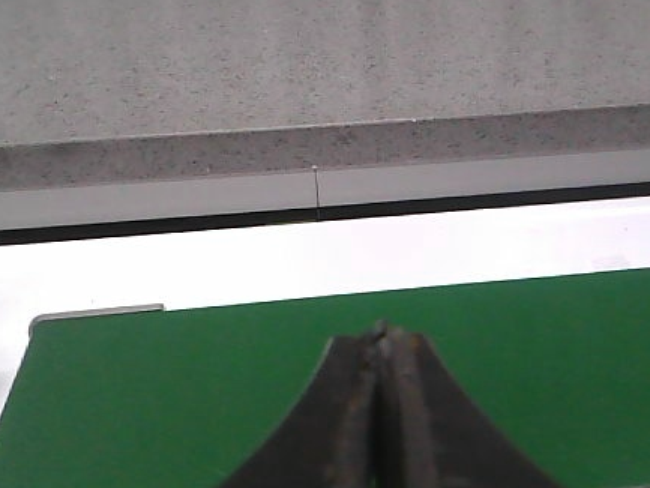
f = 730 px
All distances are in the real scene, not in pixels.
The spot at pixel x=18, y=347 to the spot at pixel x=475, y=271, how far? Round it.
33 centimeters
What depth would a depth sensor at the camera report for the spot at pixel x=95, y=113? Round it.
60 centimeters
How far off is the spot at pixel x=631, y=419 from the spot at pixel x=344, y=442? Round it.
32 centimeters
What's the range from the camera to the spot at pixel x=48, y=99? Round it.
62 centimeters
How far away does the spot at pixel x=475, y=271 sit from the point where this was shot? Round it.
56 centimeters
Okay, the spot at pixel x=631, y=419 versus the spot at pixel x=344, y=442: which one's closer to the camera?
the spot at pixel x=344, y=442
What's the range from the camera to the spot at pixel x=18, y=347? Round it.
54 centimeters
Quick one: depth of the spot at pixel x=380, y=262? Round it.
58 centimeters
